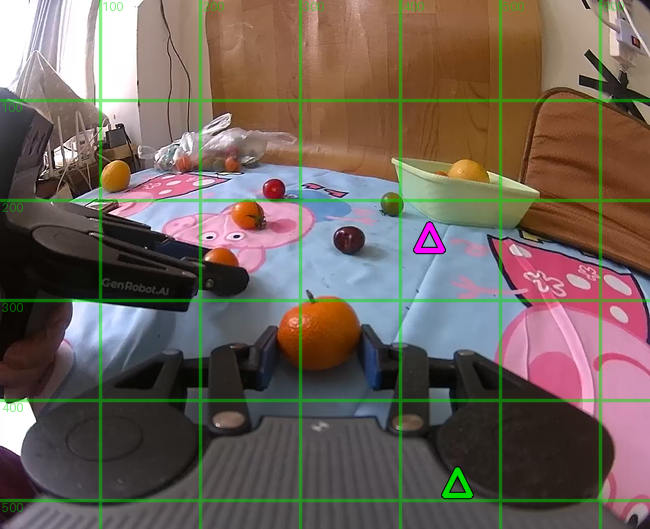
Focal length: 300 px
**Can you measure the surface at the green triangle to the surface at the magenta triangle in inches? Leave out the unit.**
10.6

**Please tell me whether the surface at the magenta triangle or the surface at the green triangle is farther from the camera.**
surface at the magenta triangle

